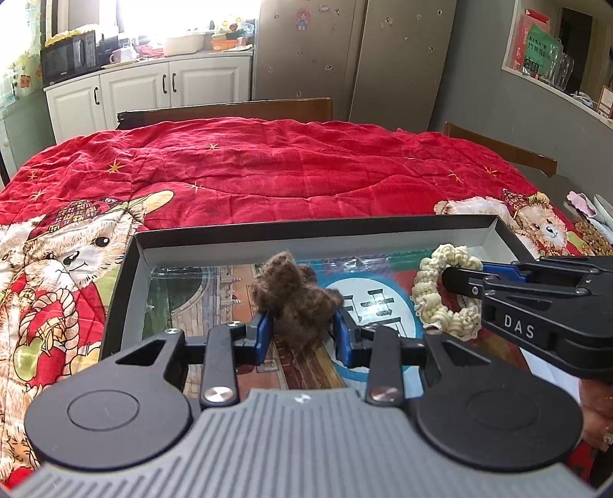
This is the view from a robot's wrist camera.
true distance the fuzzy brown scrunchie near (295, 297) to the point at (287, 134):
0.326 meters.
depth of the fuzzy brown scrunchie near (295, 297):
0.134 meters.
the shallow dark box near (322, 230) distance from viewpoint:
0.202 meters.
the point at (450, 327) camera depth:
0.164 meters.
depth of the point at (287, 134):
0.401 meters.
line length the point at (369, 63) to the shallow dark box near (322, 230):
1.199 meters.
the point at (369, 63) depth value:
1.062 meters.
